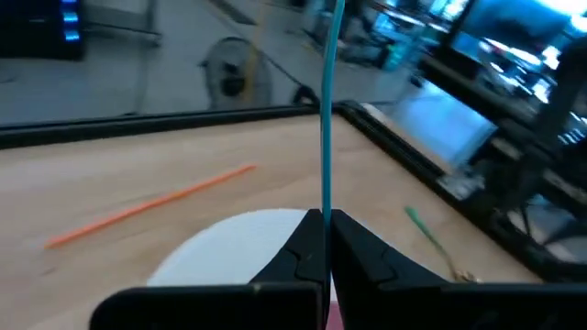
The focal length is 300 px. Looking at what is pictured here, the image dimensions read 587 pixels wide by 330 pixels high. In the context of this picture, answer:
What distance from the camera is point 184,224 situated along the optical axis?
325 mm

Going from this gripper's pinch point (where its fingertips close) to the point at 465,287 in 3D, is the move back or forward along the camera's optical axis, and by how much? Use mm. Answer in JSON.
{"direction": "back", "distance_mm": 74}

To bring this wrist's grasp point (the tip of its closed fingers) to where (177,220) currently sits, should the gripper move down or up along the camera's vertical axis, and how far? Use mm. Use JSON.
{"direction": "down", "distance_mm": 38}

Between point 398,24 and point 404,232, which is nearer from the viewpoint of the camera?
point 404,232

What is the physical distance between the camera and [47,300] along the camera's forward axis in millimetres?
228

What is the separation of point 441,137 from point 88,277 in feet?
11.790

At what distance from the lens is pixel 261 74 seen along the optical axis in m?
1.677

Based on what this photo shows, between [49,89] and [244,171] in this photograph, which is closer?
[244,171]

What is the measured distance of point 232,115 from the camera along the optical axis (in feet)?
1.666

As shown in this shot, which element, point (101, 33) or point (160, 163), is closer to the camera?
point (160, 163)

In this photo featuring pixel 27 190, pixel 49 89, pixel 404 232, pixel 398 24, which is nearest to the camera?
pixel 27 190

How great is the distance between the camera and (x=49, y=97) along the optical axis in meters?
1.749

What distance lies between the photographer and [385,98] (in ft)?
12.391

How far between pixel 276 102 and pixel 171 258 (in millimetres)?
2528

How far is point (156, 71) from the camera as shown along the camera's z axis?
2.413 meters

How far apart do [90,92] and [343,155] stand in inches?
79.90

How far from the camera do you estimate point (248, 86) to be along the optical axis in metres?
1.750

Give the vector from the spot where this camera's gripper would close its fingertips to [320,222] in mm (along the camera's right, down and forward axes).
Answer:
(-2, -2, -17)

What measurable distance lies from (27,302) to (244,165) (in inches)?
10.69

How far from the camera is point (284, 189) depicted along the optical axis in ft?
1.414

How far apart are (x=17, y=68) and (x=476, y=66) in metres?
2.504

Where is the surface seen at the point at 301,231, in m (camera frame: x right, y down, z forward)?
(0.001, 0.018, 0.086)

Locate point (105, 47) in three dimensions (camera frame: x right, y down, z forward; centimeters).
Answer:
(-156.2, -99.7, 241.6)

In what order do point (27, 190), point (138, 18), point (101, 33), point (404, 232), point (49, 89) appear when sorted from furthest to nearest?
point (138, 18) > point (101, 33) > point (49, 89) > point (404, 232) > point (27, 190)

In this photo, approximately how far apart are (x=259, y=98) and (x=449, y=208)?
4.389 ft

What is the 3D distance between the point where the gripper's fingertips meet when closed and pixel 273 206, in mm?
291

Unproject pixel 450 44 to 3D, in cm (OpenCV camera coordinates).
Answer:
(50.4, -40.4, 96.0)
